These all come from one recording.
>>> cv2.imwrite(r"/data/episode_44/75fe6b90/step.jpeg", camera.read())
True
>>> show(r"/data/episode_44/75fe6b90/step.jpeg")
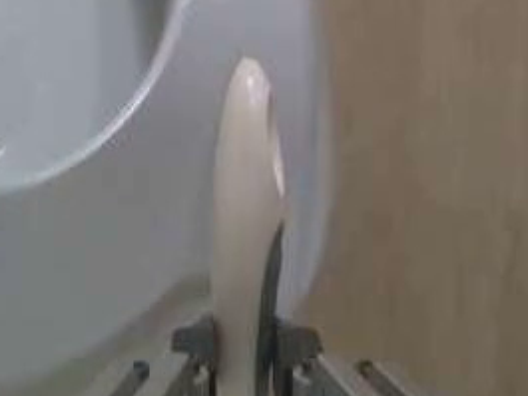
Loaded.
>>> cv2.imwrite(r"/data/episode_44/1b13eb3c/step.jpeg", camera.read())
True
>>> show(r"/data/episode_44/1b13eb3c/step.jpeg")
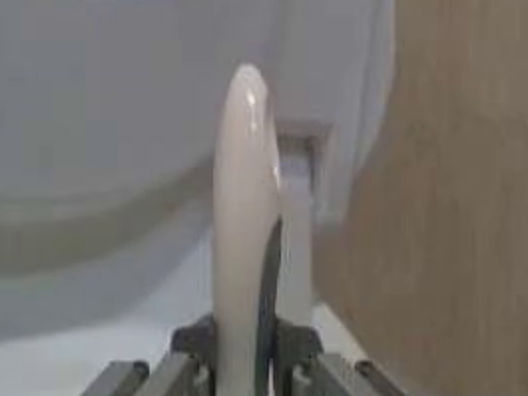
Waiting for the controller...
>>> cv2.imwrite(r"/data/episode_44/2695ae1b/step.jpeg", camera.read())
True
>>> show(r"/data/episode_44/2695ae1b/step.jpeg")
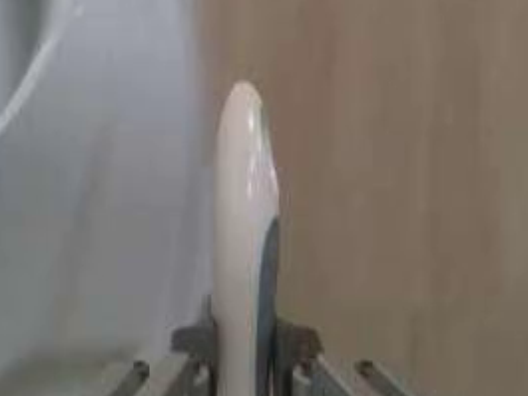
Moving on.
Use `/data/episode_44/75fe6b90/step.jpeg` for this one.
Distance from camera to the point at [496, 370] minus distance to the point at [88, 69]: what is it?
~299 millimeters.
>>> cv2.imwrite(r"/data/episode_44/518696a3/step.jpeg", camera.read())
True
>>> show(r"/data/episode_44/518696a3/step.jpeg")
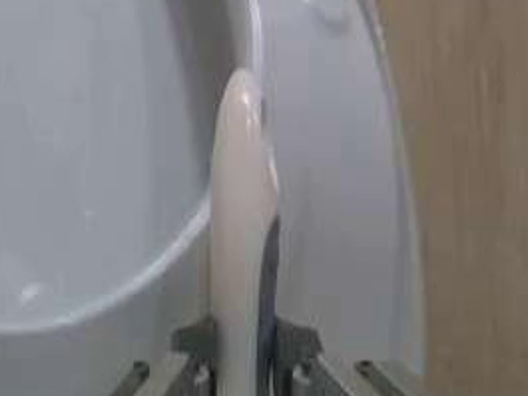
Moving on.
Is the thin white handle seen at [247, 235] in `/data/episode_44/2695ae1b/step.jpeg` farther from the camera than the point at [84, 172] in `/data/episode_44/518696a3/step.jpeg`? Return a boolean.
False
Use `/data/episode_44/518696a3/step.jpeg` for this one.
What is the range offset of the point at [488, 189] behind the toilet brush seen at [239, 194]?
~468 millimeters.
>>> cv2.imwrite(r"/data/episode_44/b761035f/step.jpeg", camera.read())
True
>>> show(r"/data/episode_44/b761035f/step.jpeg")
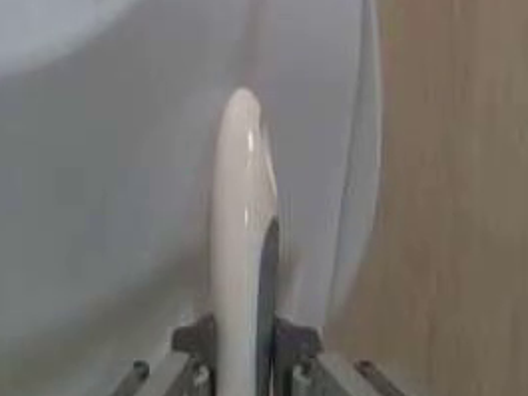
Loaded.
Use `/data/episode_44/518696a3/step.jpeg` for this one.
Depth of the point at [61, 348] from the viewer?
~191 millimeters.
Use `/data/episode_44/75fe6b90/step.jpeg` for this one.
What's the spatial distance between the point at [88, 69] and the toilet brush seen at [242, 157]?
~185 millimeters.
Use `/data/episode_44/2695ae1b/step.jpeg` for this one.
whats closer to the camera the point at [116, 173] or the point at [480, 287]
The point at [116, 173].
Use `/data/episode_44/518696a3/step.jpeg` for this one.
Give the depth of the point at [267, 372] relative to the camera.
~181 millimeters.
